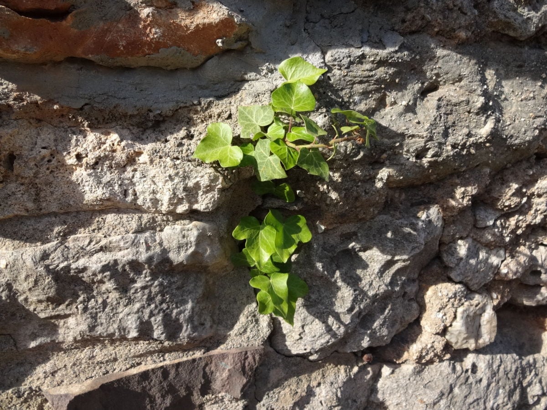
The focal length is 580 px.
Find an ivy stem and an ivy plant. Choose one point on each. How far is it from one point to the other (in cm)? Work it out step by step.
Ivy stem: at (323, 145), depth: about 59.5 cm
Ivy plant: at (270, 161), depth: about 59.8 cm
Offset across the image: about 5.7 cm
Depth offset = 59.8 - 59.5 = 0.3 cm
Total distance = sqrt(offset across the image^2 + depth offset^2) = sqrt(5.7^2 + 0.3^2) = 5.7 cm
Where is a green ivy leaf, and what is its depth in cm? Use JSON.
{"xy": [287, 232], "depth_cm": 65.2}
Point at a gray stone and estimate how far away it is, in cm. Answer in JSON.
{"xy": [360, 284], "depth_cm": 70.6}
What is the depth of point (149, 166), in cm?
63.2
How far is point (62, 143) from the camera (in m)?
0.62
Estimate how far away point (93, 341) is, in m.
0.67
